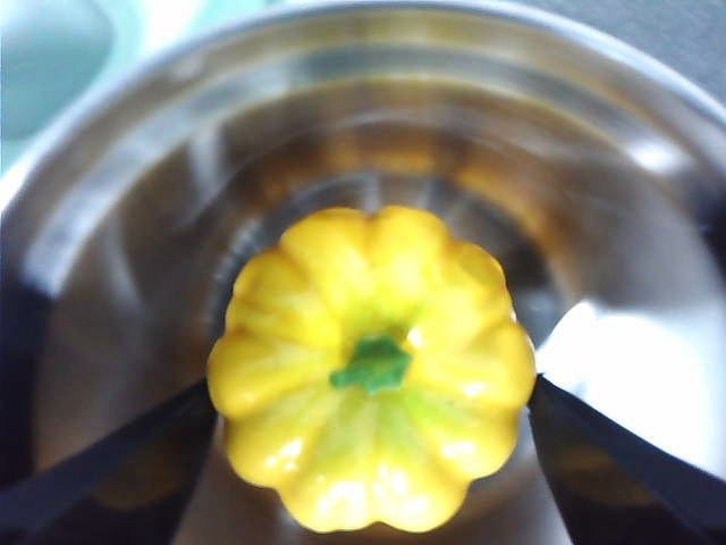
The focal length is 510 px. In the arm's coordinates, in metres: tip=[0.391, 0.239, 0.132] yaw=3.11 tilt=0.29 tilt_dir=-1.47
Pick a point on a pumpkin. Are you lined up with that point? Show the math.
Pumpkin: pixel (371, 366)
Spot straight below the gripper: (376, 393)
Error right in the image ≈ 0.000 m
Error up in the image ≈ 0.013 m
Image right, in the arm's axes = (cos(yaw), sin(yaw)) = (cos(3.11), sin(3.11)) = (-1.000, 0.032)
Image up, in the arm's axes = (-sin(yaw), cos(yaw)) = (-0.032, -1.000)
Move = error right * image right + error up * image up = 0.000 * (-1.000, 0.032) + 0.013 * (-0.032, -1.000) = (0.000, -0.013) m
Goal = tip + move = (0.391, 0.239) + (0.000, -0.013) = (0.391, 0.226) m
Distance to move = sqrt(0.000^2 + (-0.013)^2) = 0.013 m
Lined up (within 0.02 m)? 0.013 < 0.02, so yes
